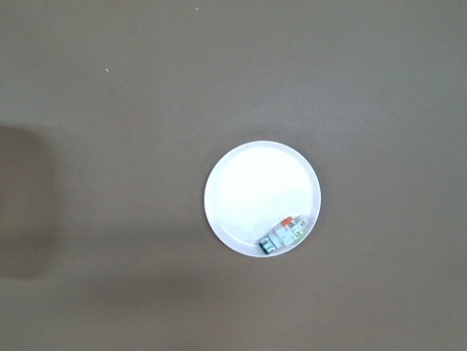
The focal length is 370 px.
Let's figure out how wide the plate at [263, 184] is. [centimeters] 18.6 centimeters
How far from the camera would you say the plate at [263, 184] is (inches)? 23.5 inches
